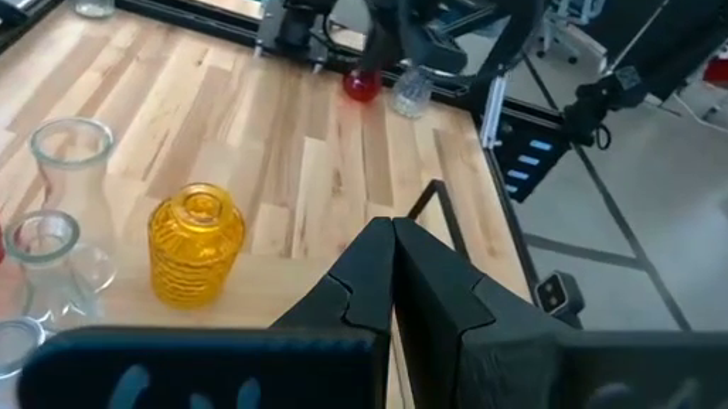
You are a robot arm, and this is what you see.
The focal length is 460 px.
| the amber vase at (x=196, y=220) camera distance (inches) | 13.1 |
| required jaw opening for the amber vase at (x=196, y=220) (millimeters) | 67 |
